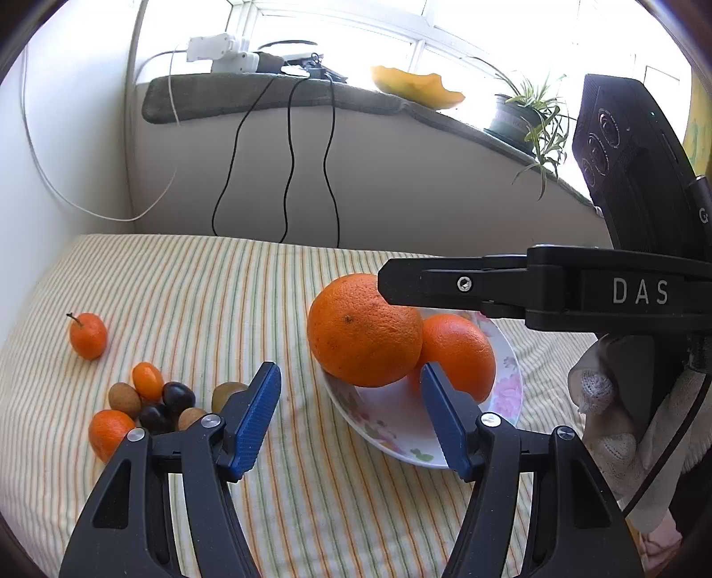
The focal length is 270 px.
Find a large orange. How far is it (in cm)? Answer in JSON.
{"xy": [367, 342], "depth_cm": 14.0}
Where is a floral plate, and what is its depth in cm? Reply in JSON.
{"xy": [401, 432], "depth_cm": 16.2}
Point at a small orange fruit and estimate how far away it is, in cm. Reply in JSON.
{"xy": [149, 382], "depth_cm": 14.3}
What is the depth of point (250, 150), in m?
0.35
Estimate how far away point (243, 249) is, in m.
0.28
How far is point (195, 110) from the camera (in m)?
0.29
